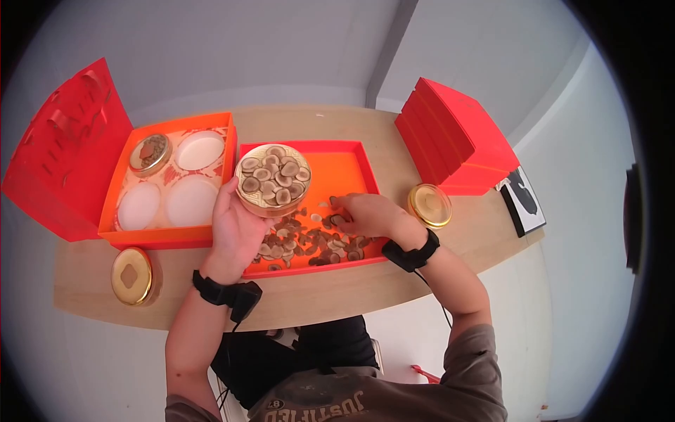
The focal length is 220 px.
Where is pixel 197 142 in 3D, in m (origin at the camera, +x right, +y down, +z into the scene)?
(-0.266, -0.177, 0.429)

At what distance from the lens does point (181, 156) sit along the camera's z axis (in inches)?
16.51

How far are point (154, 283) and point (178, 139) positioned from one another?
331 millimetres

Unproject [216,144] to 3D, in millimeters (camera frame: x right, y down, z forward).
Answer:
(-219, -171, 439)

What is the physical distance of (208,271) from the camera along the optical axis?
0.912 ft

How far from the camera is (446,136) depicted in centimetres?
42.7

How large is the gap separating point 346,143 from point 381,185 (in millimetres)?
131

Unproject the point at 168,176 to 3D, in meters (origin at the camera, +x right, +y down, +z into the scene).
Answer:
(-0.306, -0.090, 0.380)

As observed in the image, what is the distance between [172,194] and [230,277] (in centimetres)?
22.3

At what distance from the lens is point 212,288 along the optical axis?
0.909 ft

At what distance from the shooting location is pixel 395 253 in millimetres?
346

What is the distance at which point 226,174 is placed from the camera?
362 mm

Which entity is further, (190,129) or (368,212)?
(190,129)

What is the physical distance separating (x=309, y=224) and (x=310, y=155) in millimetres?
157

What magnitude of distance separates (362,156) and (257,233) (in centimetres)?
31.0

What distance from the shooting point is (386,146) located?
22.96 inches

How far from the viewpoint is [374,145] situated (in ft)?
1.894

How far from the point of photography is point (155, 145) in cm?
37.8

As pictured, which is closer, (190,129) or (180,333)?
(180,333)

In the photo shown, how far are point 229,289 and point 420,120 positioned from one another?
0.613 meters
